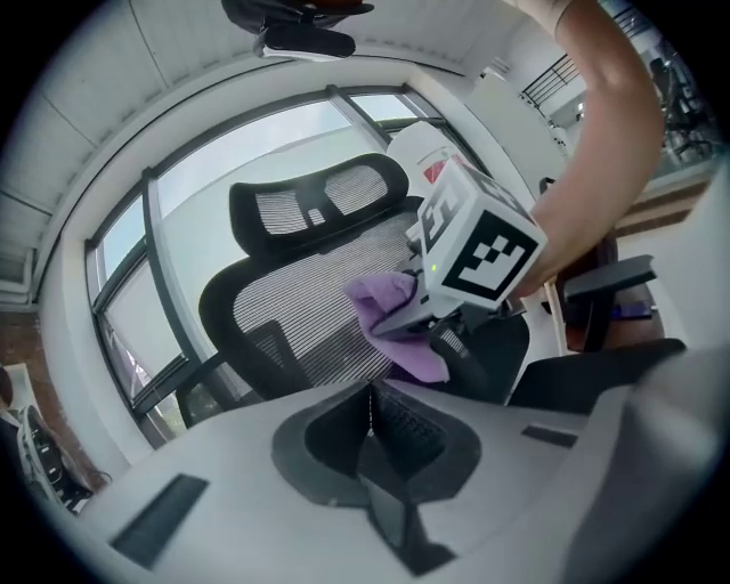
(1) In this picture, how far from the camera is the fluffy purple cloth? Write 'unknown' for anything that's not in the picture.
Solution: About 21.5 cm from the camera.
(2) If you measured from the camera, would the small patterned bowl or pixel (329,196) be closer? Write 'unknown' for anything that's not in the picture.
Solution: unknown
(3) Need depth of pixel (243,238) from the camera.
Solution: It's 18.8 cm away.
